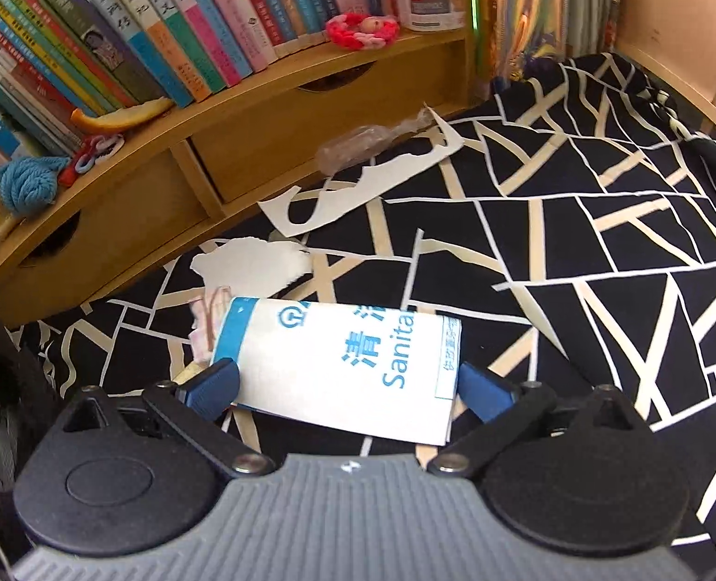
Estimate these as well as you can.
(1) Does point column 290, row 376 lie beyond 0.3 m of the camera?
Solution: no
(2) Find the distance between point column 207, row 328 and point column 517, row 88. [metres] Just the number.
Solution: 0.294
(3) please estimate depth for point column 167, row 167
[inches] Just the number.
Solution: 7.3
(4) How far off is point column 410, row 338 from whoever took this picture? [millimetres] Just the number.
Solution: 128
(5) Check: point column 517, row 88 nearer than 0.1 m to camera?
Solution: no
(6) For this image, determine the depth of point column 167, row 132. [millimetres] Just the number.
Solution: 167
